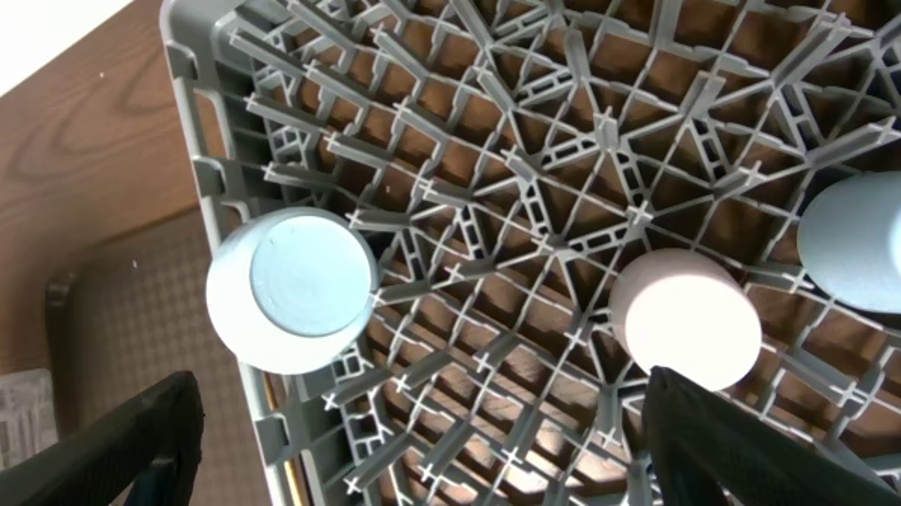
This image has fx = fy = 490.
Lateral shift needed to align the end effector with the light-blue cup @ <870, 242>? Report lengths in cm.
right 19.5cm
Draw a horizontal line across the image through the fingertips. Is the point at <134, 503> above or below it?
below
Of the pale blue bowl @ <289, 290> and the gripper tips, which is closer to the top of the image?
the pale blue bowl @ <289, 290>
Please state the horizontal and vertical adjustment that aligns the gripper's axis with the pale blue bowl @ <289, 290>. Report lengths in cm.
left 9.0cm / down 9.4cm
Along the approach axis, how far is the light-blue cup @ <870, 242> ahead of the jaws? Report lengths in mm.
roughly 122mm
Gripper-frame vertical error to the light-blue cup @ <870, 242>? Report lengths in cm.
down 2.2cm
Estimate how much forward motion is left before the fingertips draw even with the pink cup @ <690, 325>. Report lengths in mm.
roughly 118mm
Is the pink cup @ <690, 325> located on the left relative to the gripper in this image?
nope
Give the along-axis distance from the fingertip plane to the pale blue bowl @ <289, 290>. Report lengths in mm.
roughly 198mm
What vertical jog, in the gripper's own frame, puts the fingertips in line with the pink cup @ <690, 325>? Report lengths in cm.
down 6.3cm
